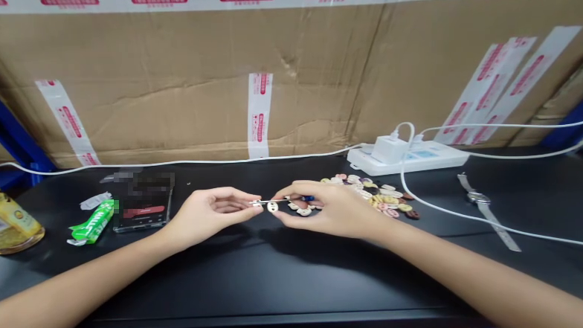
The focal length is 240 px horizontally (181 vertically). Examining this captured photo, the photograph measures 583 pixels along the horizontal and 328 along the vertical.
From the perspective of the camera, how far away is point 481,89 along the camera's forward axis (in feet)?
1.817

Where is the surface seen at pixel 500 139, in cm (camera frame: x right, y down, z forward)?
(45.6, -7.0, 66.4)

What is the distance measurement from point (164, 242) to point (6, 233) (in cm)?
22.3

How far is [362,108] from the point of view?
0.533 metres

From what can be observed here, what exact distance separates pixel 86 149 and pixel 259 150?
39.0 cm

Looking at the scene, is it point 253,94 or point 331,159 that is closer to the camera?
point 253,94

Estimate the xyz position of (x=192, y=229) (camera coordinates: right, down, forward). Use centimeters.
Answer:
(-11.1, 9.6, 24.1)

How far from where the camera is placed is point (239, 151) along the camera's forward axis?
1.712ft

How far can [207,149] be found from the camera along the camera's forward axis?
19.75 inches

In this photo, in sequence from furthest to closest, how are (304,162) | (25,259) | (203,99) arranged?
(304,162)
(203,99)
(25,259)

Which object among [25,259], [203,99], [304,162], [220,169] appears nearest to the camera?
[25,259]

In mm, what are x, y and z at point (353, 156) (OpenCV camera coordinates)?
(121, -19, 535)

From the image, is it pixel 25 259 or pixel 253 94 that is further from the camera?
pixel 253 94

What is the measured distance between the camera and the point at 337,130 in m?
0.560

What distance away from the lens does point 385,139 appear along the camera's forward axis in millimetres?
475

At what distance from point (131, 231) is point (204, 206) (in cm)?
14.6

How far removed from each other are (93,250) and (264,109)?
0.435 m

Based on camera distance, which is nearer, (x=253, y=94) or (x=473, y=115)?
(x=253, y=94)

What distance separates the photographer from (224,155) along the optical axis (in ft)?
1.691

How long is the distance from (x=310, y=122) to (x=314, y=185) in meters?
0.296

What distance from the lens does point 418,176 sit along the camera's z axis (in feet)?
1.707

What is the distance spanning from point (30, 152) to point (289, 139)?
0.559 meters

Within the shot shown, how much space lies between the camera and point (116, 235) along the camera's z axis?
0.285m
